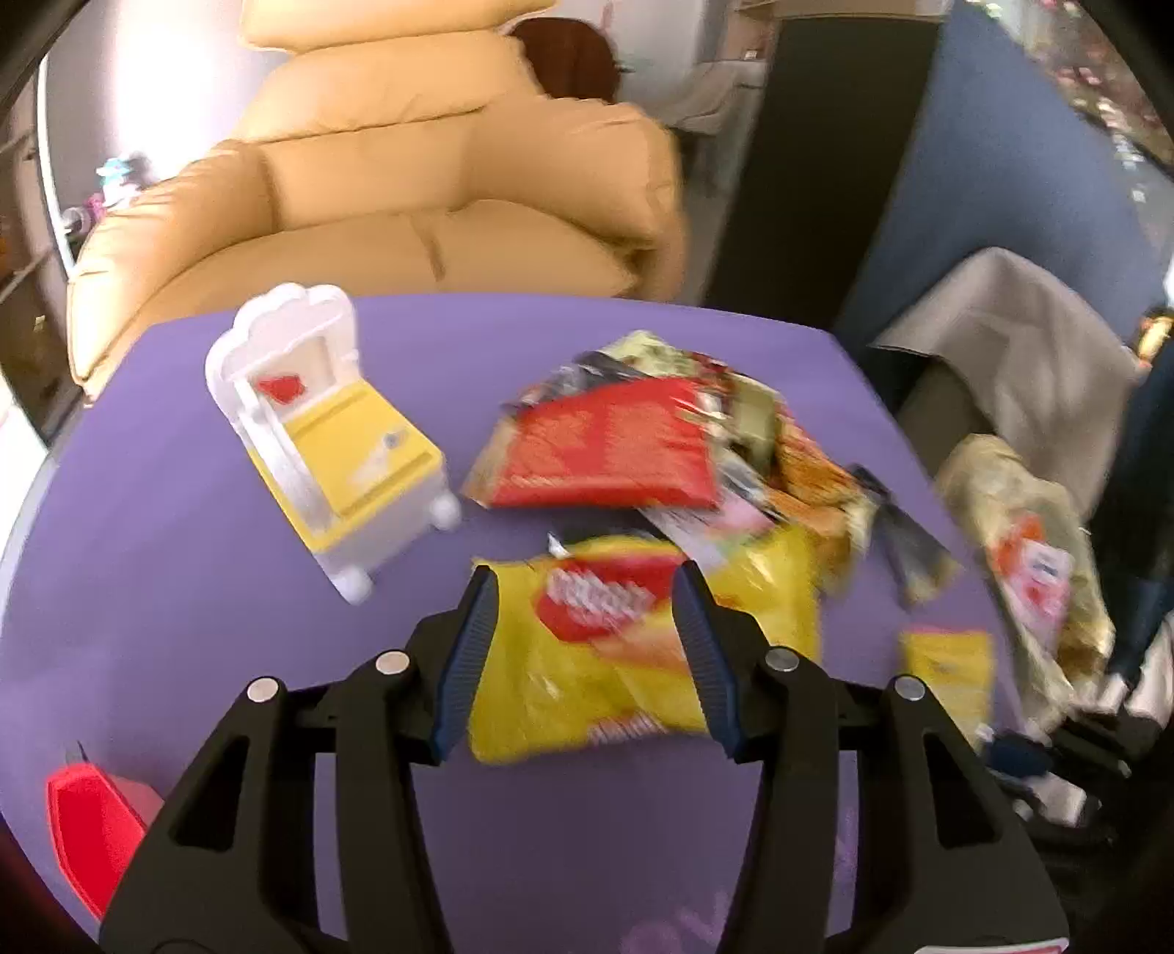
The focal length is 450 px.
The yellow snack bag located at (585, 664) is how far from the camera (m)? Roughly 0.121 m.
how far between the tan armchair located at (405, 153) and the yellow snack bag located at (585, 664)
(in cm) Around 76.1 cm, point to point.
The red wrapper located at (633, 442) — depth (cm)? 14.6 cm or so.
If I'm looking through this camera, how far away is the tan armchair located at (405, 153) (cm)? Roughly 55.2 cm.
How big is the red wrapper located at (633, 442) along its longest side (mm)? Maybe 81 mm.
